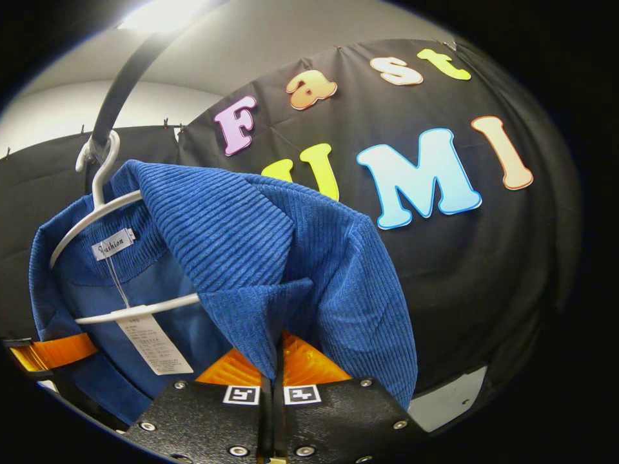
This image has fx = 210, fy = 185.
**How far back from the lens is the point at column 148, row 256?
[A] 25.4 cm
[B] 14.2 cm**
B

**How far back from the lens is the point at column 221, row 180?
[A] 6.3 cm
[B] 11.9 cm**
B

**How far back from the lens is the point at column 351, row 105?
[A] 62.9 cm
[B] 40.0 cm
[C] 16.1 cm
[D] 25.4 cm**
A

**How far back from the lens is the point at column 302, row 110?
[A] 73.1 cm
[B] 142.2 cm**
A

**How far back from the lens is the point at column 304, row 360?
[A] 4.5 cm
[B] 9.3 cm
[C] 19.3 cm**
B

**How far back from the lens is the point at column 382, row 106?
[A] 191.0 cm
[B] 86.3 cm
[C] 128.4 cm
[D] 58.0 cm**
D

